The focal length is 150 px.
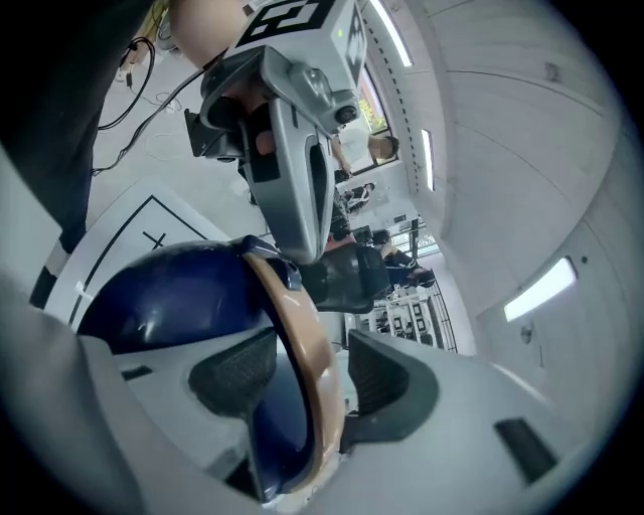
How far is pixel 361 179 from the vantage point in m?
3.960

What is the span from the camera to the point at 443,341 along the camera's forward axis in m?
1.919

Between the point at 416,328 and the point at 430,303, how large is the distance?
0.673m

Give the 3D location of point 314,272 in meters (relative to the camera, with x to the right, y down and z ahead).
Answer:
(0.002, 0.125, 1.139)

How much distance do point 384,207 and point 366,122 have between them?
260.3cm

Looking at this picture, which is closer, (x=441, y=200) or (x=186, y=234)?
(x=186, y=234)

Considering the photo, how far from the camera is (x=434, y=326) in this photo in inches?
90.80

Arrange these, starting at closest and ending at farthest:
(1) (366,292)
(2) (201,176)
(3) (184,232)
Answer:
1. (3) (184,232)
2. (1) (366,292)
3. (2) (201,176)

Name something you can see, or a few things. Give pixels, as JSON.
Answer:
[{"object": "handle", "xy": [301, 341]}]

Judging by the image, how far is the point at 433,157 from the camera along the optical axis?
191.5cm

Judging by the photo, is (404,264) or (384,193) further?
(384,193)

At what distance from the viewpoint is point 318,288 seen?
1.071 meters

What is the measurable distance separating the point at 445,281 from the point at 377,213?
17.687 ft

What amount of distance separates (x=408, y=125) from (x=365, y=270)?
4.010 meters

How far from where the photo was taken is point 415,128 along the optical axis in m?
2.408

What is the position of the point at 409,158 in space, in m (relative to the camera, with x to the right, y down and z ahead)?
(2.558, -2.623, 3.300)

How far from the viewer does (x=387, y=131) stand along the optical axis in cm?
296.4

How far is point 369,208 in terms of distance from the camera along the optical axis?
4.645 metres
